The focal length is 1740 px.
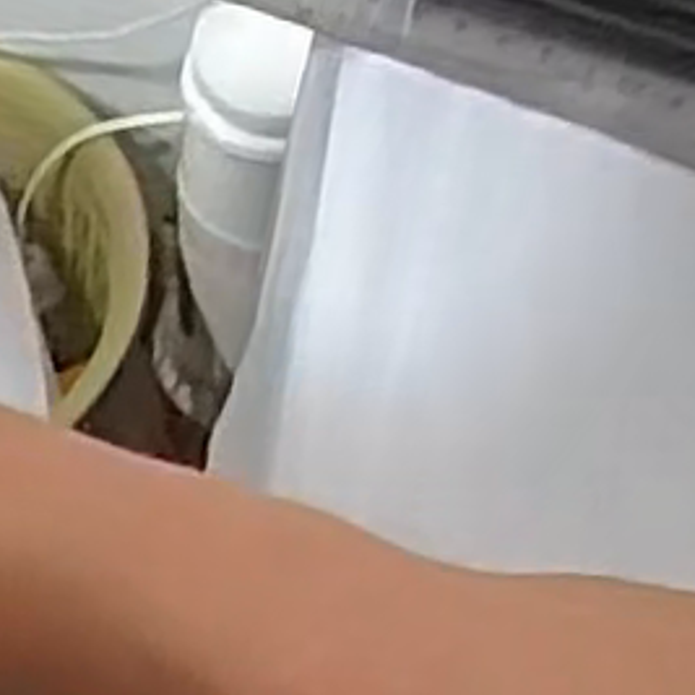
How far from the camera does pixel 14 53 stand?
88.4 centimetres

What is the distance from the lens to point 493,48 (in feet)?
1.246

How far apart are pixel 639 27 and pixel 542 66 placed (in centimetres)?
2.3

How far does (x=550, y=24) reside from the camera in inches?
14.93

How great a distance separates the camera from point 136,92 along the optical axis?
0.900 meters

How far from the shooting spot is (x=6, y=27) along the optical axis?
86.0 centimetres

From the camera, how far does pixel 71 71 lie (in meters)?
0.898

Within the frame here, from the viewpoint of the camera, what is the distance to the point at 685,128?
0.371 metres

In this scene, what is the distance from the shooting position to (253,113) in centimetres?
73.8

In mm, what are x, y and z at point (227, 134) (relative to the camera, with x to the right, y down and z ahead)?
(-51, -91, 751)

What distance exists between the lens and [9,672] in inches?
11.55

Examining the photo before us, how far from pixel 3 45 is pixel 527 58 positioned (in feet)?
1.807

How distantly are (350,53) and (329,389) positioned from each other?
0.253 ft

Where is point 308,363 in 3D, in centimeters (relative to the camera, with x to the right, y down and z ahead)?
(-0.8, 0.3, 34.9)

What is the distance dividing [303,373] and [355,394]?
1.1 cm

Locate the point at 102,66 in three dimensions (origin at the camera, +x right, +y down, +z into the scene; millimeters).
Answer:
(-124, -142, 890)
